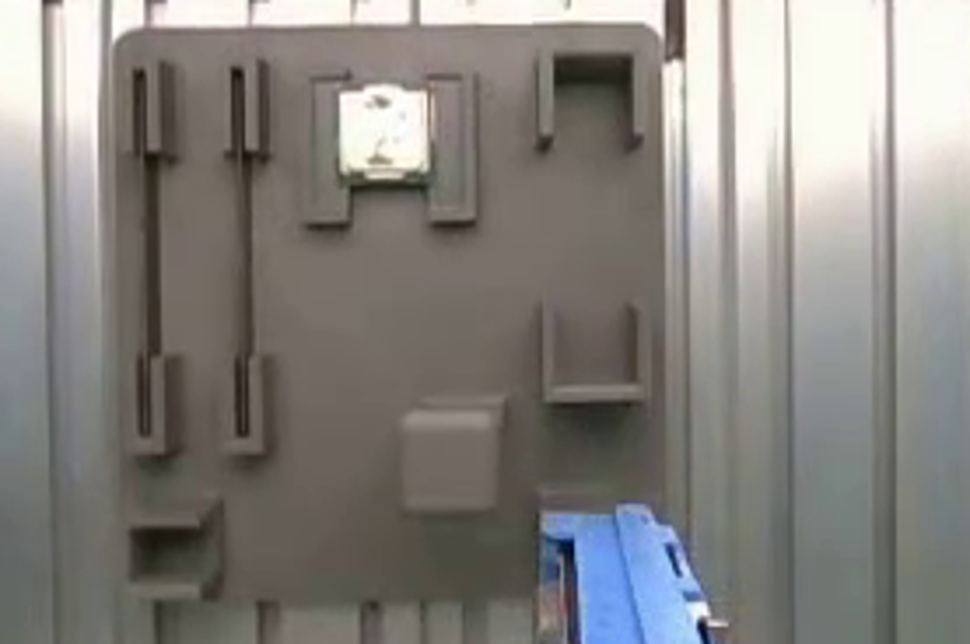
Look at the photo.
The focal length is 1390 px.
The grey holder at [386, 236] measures 0.201 m across.
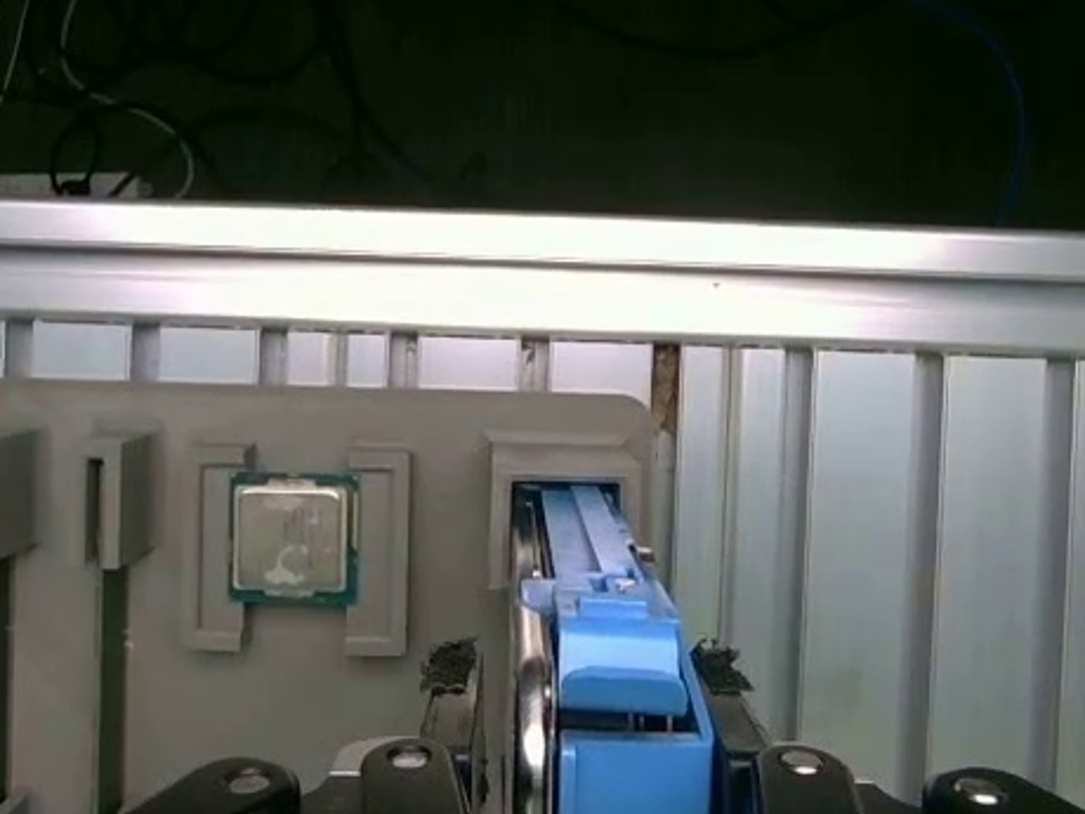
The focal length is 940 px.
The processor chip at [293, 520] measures 0.034 m across.
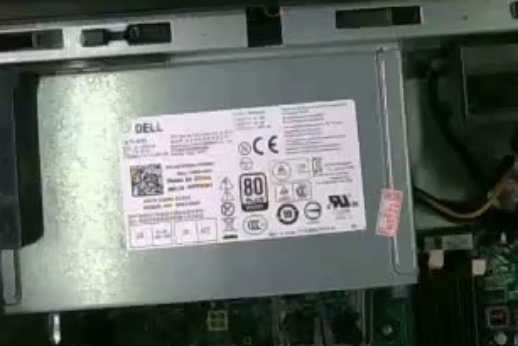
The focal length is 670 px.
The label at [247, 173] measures 0.042 m across.
